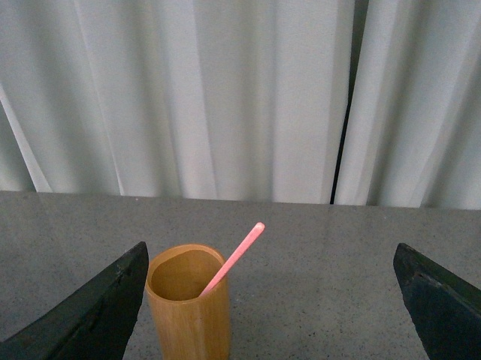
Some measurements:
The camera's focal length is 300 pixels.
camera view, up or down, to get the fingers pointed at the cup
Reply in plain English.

Down.

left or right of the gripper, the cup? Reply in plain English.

My answer: left.

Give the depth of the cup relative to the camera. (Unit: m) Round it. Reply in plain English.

Approximately 0.28 m.

